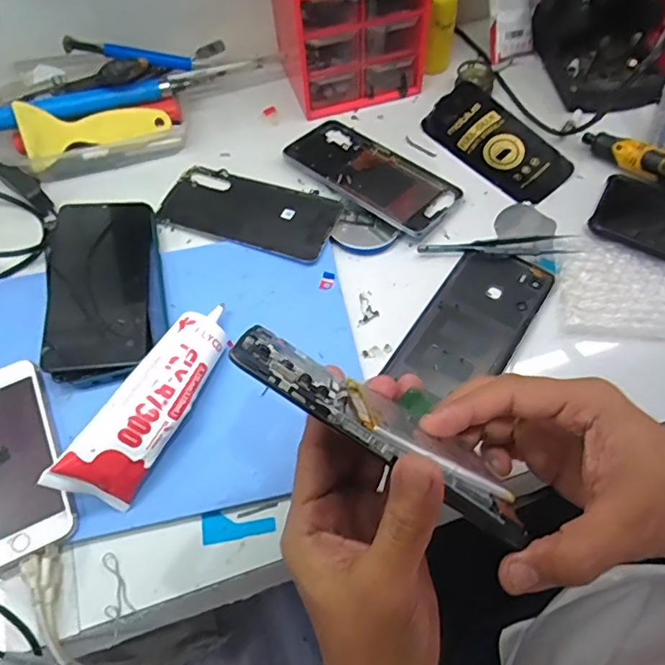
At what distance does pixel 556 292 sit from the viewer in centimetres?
42.8

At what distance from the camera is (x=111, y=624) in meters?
0.33

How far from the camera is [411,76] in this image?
555 mm

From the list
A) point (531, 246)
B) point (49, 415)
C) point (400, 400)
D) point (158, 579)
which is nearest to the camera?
point (400, 400)

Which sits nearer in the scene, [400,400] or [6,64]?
[400,400]

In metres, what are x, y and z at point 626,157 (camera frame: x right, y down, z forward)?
(0.275, -0.164, 0.492)

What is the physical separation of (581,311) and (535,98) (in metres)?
0.27

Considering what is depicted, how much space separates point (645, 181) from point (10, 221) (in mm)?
578

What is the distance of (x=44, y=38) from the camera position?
1.686ft

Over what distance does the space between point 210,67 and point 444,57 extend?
244 millimetres

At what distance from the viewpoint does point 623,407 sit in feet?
0.87

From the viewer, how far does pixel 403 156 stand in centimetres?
51.4

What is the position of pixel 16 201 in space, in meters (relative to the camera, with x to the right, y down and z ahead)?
(-0.278, -0.115, 0.490)

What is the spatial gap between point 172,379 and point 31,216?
248mm

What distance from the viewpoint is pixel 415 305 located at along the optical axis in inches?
17.09

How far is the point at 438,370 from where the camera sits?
40.0 centimetres

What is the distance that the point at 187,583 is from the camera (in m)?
0.34

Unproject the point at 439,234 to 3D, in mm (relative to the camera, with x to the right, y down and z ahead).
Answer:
(96, -87, 474)

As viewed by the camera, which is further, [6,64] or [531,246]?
[6,64]

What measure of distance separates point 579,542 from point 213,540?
0.750ft

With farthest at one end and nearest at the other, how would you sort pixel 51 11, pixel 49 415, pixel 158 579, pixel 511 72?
pixel 511 72
pixel 51 11
pixel 49 415
pixel 158 579

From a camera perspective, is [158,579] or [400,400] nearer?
[400,400]

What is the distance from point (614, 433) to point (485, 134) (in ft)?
1.21
